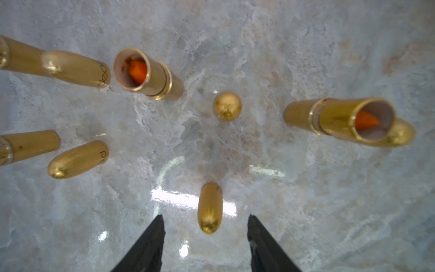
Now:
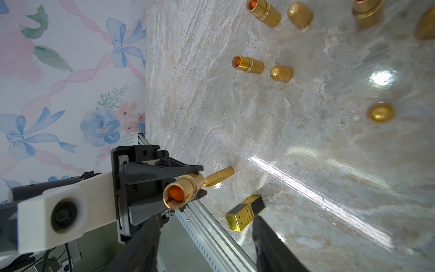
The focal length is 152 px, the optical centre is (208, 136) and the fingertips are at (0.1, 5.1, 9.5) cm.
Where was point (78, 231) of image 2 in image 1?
out of view
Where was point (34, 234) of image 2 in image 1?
out of view
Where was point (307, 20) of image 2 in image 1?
[98, 79]
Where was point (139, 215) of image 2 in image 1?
out of view
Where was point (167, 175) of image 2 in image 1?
out of view
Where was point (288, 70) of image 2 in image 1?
[94, 152]
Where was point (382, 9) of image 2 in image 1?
[179, 83]
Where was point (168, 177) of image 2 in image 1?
out of view
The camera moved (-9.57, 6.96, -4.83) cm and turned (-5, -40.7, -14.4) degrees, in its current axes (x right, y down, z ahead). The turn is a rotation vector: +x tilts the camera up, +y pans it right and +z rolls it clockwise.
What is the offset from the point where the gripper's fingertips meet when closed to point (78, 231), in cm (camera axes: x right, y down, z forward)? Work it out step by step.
In image 1: out of view, so can't triangulate
Depth ≈ 11.7 cm
Right of the camera ≈ -10.0 cm
Down from the camera ≈ 6.8 cm
From the fingertips = (right, down, depth) - fingertips = (-10.0, 6.8, 11.7) - (0.1, 5.1, 9.5) = (-10.1, 1.7, 2.2) cm
Between the fingers? no
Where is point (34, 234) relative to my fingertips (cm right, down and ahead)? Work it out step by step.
In image 1: out of view, so can't triangulate
Depth ≈ 9.4 cm
Right of the camera ≈ -10.8 cm
Down from the camera ≈ 5.7 cm
From the fingertips = (right, down, depth) - fingertips = (-10.8, 5.7, 9.4) - (0.1, 5.1, 9.5) = (-10.9, 0.6, -0.1) cm
Between the fingers? no
